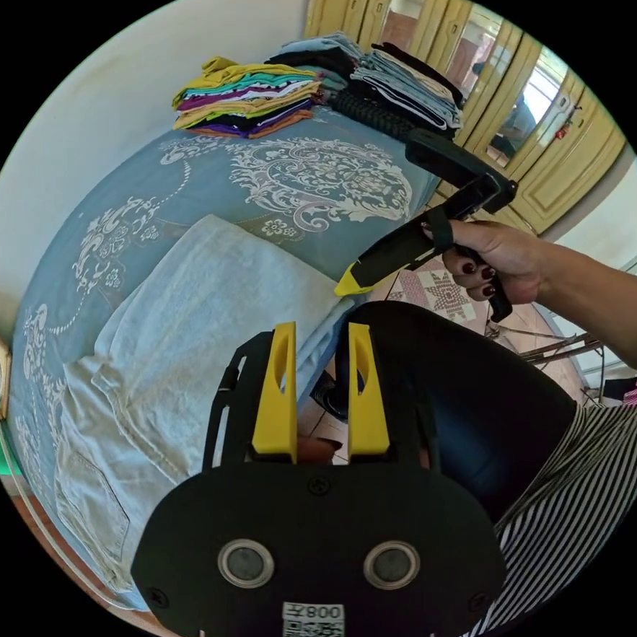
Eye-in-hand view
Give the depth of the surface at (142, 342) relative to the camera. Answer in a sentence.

The depth of the surface at (142, 342) is 25.1 cm.

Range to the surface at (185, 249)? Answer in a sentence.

The estimated depth of the surface at (185, 249) from the camera is 29.2 cm.

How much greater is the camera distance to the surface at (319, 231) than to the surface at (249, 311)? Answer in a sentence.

Taking the surface at (249, 311) as the reference, the surface at (319, 231) is farther away by 10.7 cm.

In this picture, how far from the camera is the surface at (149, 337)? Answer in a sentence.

The estimated depth of the surface at (149, 337) from the camera is 25.3 cm.

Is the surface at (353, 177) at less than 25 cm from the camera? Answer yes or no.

no

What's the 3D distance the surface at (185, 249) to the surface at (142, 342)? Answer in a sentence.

Between the surface at (185, 249) and the surface at (142, 342), the distance is 16.9 cm.

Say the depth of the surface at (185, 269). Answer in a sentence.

From where the picture was taken, the surface at (185, 269) is about 28.5 cm away.

